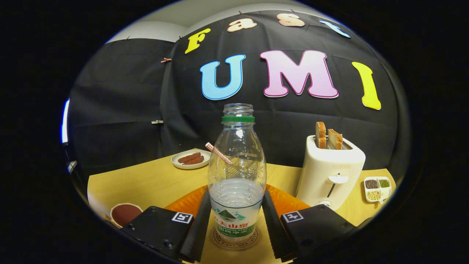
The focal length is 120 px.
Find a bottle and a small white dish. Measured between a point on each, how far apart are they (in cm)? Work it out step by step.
Bottle: at (238, 178), depth ~ 9.8 cm
Small white dish: at (186, 167), depth ~ 45.4 cm
Offset across the image ~ 23.8 cm
Depth offset = 45.4 - 9.8 = 35.6 cm
Straight-line distance = sqrt(offset across the image**2 + depth offset**2) = sqrt(23.8**2 + 35.6**2) = 42.8 cm
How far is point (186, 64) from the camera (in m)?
0.74
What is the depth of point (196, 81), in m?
0.70
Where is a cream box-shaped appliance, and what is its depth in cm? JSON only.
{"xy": [332, 166], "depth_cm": 13.6}
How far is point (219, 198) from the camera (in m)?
0.10
